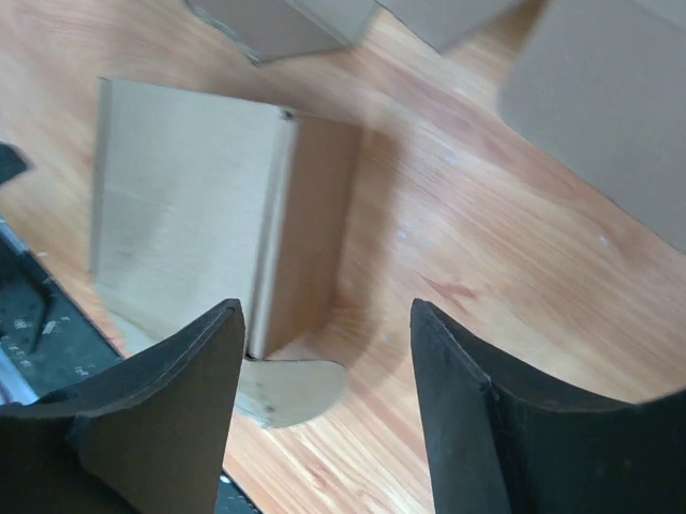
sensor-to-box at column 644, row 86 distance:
15 centimetres
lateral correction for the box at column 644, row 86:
right
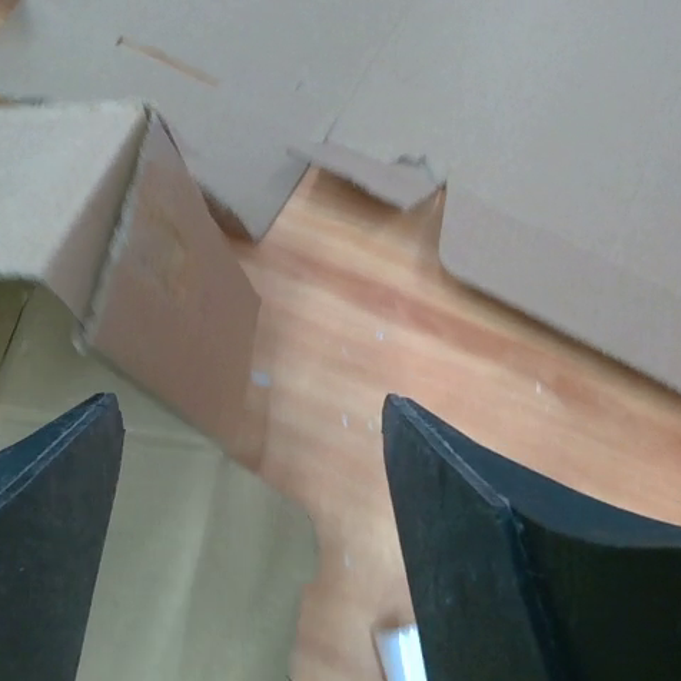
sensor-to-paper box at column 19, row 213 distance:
14 centimetres
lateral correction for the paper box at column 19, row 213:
left
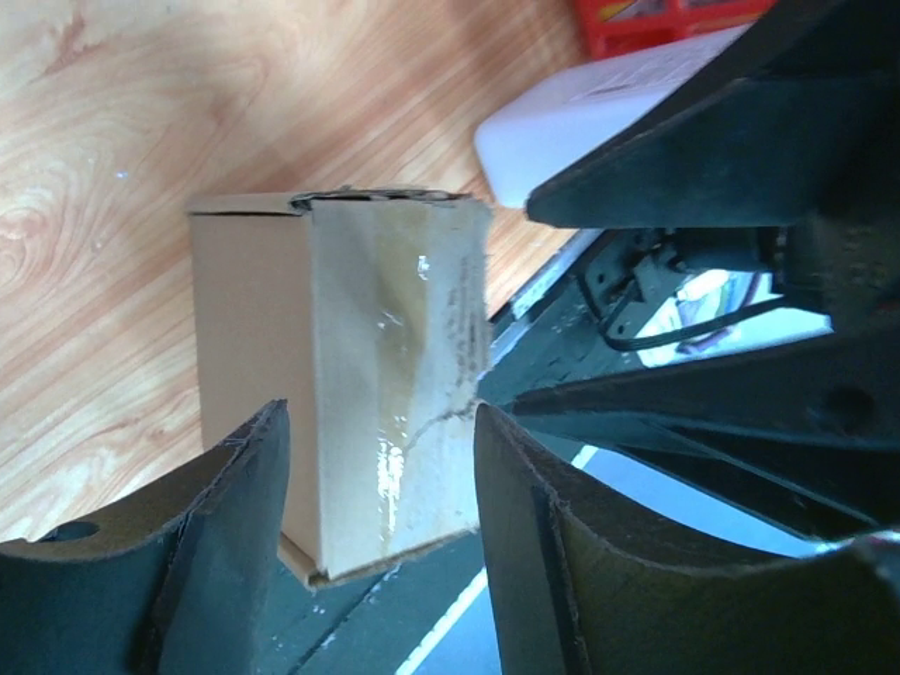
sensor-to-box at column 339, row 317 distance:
16 centimetres
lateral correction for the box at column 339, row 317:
left
